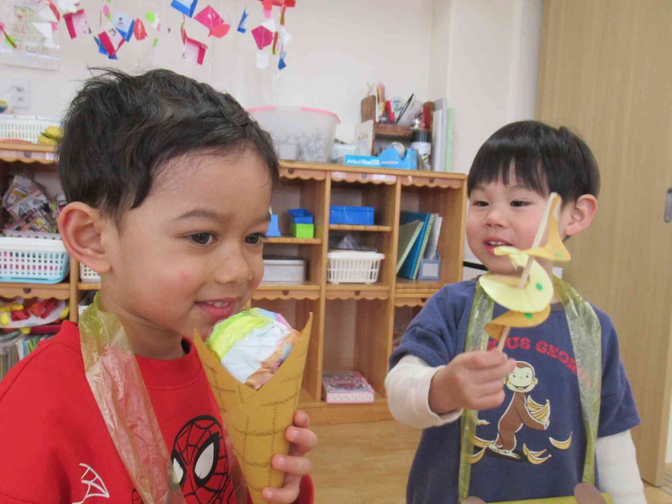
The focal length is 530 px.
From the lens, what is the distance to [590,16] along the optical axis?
2353 millimetres

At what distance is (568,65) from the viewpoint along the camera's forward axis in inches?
97.7

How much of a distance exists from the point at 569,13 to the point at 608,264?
1173 mm

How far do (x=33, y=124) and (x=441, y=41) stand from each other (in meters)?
2.08

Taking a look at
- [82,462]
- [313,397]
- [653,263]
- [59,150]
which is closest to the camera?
[82,462]

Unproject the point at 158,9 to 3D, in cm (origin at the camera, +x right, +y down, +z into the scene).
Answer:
(-87, -118, 262)

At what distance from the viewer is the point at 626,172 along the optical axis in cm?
219

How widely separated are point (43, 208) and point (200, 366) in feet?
6.46

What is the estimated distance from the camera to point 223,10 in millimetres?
2687

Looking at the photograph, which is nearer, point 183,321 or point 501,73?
point 183,321

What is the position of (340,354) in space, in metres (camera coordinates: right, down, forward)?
(0.03, 0.59, 3.06)

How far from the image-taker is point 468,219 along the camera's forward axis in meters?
1.02

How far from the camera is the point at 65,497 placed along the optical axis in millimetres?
570

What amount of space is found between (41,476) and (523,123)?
0.94 m

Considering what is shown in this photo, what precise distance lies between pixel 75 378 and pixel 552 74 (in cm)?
259

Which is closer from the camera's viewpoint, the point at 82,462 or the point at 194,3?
the point at 82,462

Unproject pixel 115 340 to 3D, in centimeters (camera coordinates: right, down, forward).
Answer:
(-27, 11, 65)

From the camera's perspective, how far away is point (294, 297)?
2486 mm

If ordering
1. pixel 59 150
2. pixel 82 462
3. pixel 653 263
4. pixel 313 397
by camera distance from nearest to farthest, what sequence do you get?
pixel 82 462, pixel 59 150, pixel 653 263, pixel 313 397

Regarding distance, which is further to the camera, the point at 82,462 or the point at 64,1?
the point at 64,1

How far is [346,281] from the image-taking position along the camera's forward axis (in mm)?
2603

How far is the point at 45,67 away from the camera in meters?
2.50

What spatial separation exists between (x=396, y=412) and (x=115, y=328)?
1.41 ft
